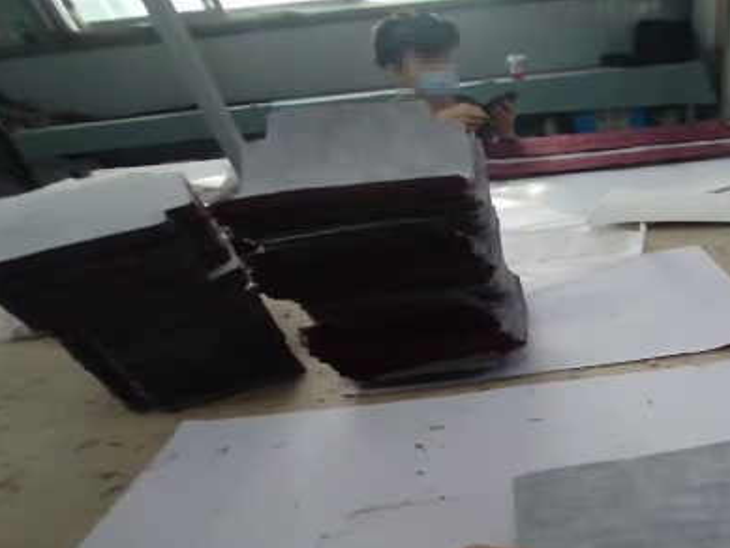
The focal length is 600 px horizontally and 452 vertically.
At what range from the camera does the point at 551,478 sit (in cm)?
33.5

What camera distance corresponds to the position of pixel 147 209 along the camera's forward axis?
0.519m

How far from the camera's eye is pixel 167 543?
375 mm

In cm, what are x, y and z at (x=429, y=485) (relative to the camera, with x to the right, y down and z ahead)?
(3.5, 17.7, 36.9)

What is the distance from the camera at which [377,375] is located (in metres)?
0.536

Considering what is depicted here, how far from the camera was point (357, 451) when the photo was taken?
0.432 metres

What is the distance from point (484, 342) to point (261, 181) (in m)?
0.221

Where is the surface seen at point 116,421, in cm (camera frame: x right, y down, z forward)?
(-20.3, 16.9, 57.4)

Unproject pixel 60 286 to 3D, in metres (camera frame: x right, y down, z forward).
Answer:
(-0.199, 0.020, 0.512)

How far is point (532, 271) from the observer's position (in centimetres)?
71.7

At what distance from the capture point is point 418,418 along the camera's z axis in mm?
461

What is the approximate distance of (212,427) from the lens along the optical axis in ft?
1.724

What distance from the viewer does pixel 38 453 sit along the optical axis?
537 mm
